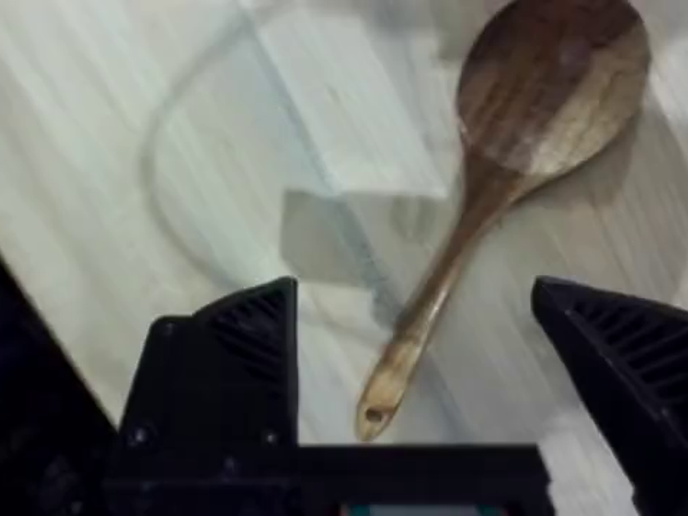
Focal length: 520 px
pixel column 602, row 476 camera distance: 11.2 inches
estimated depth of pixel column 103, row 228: 12.0 inches
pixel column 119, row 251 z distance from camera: 12.0 inches
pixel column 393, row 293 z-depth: 11.0 inches
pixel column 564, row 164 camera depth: 9.1 inches
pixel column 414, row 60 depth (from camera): 9.8 inches
